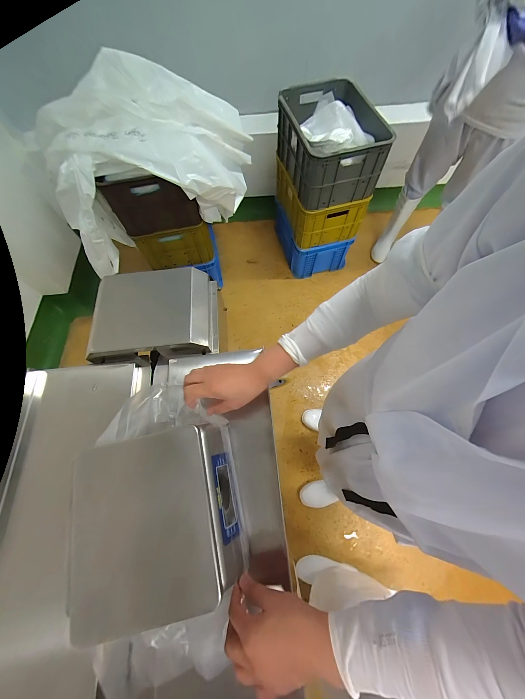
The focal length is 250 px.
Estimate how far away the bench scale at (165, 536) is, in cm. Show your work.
Endpoints: (154, 433), (154, 629)
True size ≈ 29.0 cm
Size in pixels = 629 - 433 = 196 px
Depth = focal length × true size / size in pixels = 250 × 29.0 / 196 = 37.0 cm
